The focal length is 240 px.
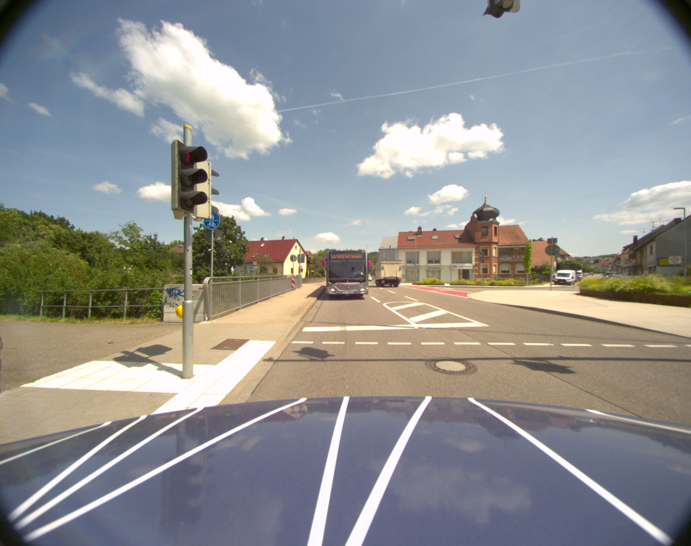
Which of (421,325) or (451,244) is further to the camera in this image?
(451,244)

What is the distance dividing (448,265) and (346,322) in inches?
1426

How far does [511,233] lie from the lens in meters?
42.5

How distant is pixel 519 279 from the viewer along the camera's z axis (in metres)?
38.5

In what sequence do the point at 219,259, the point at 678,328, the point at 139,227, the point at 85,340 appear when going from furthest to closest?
the point at 139,227 → the point at 219,259 → the point at 678,328 → the point at 85,340

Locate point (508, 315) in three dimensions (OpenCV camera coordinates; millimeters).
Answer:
(6070, 1480, 9120)

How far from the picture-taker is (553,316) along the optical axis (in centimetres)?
838

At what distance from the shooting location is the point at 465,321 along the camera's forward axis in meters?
8.35

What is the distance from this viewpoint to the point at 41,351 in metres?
5.03

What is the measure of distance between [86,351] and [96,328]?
3.61 metres

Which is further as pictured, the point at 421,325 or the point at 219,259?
the point at 219,259

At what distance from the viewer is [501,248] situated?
40.7 metres

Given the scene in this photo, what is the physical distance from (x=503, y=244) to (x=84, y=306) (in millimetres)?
47849

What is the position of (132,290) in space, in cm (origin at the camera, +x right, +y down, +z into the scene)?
(-775, 54, 878)

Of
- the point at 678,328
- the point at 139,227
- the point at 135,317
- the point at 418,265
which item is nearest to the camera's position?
the point at 678,328

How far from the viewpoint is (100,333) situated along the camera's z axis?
22.0 feet

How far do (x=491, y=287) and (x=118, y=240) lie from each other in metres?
58.5

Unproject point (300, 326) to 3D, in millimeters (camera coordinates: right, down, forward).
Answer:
(-1489, 1642, 7866)

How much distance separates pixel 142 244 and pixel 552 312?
54.3 m

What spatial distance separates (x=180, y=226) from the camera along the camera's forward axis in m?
3.38

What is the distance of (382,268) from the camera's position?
27.3m

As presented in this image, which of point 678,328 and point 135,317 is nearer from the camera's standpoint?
point 678,328

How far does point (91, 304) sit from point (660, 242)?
5547cm
